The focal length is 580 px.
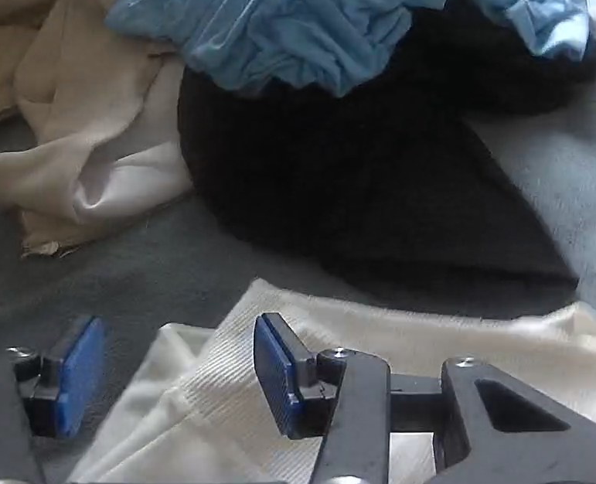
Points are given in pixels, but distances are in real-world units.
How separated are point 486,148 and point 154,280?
19.8cm

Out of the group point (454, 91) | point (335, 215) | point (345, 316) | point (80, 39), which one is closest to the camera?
point (345, 316)

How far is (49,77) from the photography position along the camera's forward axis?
0.42 m

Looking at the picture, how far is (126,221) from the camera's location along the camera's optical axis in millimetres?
330

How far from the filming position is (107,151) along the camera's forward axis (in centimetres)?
35.1

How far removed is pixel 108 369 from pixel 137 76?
8.78 inches

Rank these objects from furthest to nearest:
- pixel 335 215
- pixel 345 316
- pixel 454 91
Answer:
1. pixel 454 91
2. pixel 335 215
3. pixel 345 316

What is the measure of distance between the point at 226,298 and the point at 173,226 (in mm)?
64

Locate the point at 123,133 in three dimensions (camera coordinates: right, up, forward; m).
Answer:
(-0.114, 0.071, 0.364)

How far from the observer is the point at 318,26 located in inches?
12.76

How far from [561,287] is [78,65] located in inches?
14.70

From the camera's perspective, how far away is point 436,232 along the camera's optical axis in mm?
280

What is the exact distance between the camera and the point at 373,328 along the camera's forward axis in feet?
0.74

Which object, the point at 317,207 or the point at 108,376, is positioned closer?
the point at 108,376

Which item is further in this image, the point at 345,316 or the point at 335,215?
the point at 335,215

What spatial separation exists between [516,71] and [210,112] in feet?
0.67

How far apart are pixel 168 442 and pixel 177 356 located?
0.07 m

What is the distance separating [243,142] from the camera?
13.12 inches

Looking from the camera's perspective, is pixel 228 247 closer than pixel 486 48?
Yes

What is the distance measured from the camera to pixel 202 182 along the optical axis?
330 millimetres

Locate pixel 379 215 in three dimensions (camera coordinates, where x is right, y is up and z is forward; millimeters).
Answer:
(42, 13, 292)

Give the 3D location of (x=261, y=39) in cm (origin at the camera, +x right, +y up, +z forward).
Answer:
(-1.9, 11.8, 32.5)

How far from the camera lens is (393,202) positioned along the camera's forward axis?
0.30 m
